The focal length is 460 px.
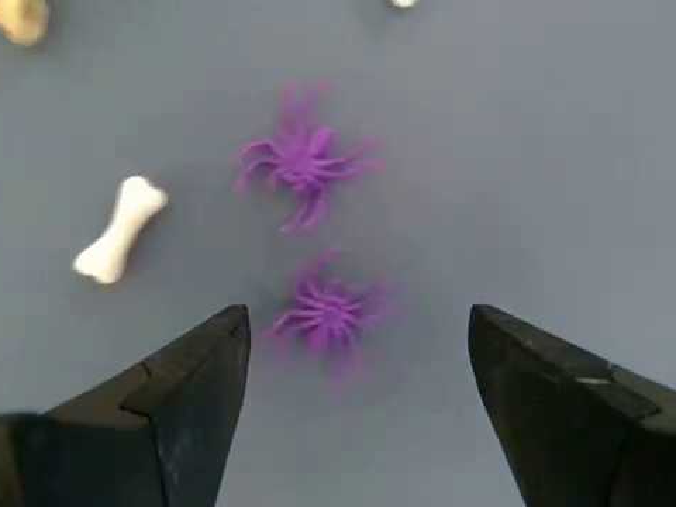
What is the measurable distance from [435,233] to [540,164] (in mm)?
34

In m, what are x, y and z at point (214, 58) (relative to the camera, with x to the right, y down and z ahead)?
(-0.029, -0.045, 0.106)

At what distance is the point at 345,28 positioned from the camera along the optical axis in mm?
111

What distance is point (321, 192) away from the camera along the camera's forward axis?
0.373 ft

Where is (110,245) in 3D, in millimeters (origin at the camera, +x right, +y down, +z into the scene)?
(-53, -2, 105)

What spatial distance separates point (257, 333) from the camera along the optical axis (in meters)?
0.12

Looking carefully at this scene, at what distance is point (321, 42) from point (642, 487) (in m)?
0.10

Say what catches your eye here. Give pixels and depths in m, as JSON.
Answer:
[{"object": "white bone", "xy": [119, 228], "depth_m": 0.105}, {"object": "purple spider", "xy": [326, 313], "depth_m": 0.118}]

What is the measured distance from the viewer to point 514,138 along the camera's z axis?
0.401ft

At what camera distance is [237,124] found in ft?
0.36

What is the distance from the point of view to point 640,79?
12.7 cm

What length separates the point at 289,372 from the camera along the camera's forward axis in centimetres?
11.8

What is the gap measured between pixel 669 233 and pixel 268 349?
0.384 ft

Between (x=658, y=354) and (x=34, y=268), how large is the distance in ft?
0.56

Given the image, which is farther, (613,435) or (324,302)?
(324,302)

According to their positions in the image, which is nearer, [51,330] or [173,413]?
[173,413]

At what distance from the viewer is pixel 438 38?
4.54 inches

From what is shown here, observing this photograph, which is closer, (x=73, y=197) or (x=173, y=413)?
(x=173, y=413)
